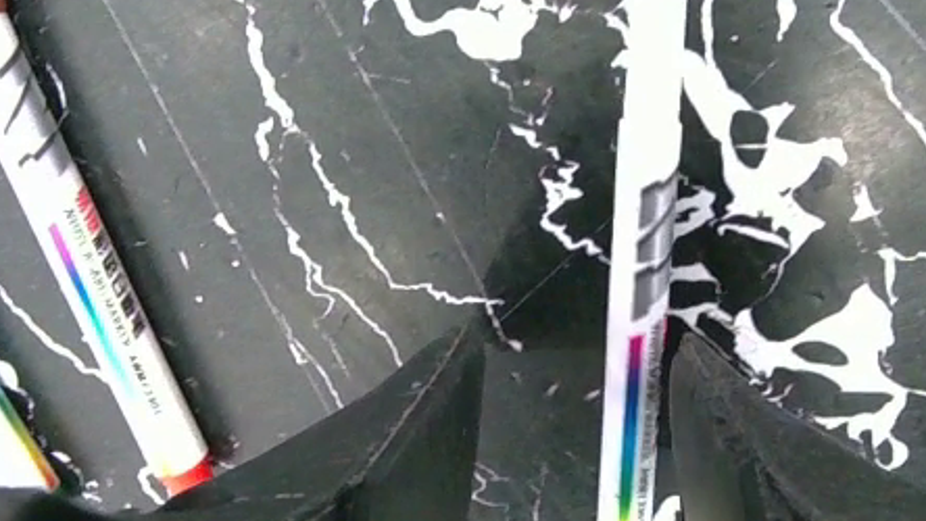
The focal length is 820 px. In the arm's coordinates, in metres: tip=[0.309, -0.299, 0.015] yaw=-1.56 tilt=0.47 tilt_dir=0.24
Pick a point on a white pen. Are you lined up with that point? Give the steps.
White pen: at (641, 278)
Going straight down, the gripper lands at: (574, 335)
Error right in the image ~ 0.012 m
Error up in the image ~ 0.017 m
Image right, in the arm's axes = (cos(yaw), sin(yaw)) = (cos(-1.56), sin(-1.56)) = (0.011, -1.000)
Image up, in the arm's axes = (-sin(yaw), cos(yaw)) = (1.000, 0.011)
Move = error right * image right + error up * image up = 0.012 * (0.011, -1.000) + 0.017 * (1.000, 0.011) = (0.017, -0.012) m
Target = tip + move = (0.309, -0.299) + (0.017, -0.012) = (0.326, -0.311) m
Distance to move = sqrt(0.017**2 + (-0.012)**2) = 0.021 m
Lined up (within 0.02 m)? 0.021 >= 0.02, so no
